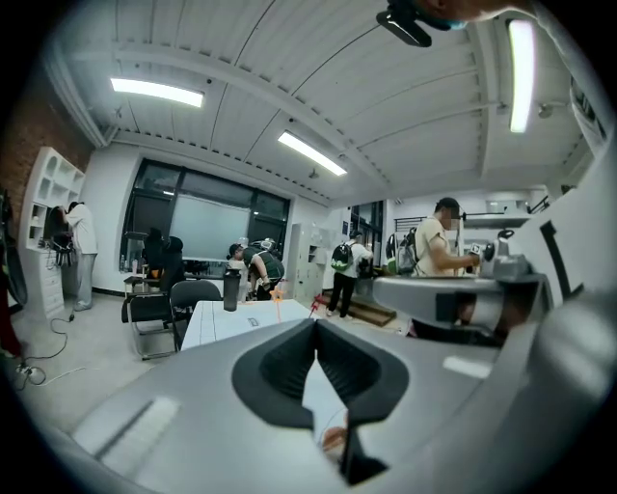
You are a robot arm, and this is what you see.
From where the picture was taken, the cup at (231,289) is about 0.65 m away.
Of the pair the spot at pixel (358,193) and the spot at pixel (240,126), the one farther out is the spot at pixel (358,193).
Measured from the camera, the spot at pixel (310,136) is 1.92 m away.
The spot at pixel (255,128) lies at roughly 1.76 m from the camera.
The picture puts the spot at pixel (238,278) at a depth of 0.67 m.
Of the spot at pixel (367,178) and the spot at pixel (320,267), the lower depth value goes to the spot at pixel (367,178).
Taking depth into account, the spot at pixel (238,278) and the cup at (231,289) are 0.07 m apart.
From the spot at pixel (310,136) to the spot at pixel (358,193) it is 2.14 m.
